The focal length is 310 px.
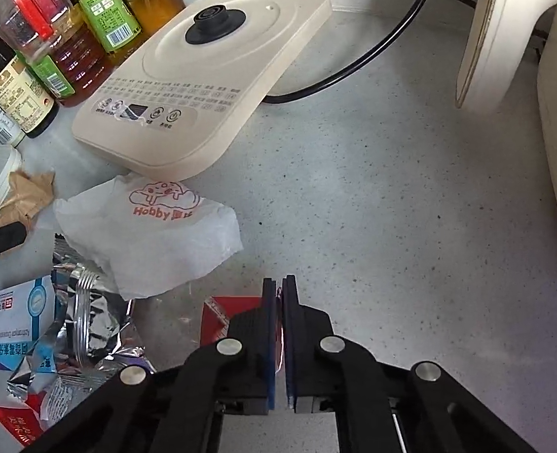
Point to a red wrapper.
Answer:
(224, 313)

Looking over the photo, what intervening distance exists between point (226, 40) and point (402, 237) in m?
0.19

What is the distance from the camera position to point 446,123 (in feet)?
0.54

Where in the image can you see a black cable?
[376,49]

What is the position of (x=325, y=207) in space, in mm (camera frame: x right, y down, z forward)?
(25, -10, 161)

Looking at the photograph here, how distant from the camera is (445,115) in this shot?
168 mm

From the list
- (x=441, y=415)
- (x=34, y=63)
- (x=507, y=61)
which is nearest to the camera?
(x=441, y=415)

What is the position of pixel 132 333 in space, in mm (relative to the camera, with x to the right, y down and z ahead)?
(-65, 49, 123)

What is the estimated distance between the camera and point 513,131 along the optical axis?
151 millimetres

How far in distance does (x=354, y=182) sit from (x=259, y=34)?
5.51 inches

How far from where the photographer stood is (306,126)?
18.9 cm

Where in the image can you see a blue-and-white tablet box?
(16,323)

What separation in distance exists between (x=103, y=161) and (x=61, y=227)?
0.10m

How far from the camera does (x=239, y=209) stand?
173 mm

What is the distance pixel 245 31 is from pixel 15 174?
22.7 centimetres

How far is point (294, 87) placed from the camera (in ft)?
0.68

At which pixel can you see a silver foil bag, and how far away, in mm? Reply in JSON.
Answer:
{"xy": [87, 313], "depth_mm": 114}

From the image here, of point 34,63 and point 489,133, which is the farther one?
point 34,63

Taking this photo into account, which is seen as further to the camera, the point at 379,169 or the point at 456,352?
the point at 379,169

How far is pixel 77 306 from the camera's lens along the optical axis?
11.5cm

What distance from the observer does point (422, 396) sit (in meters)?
0.06
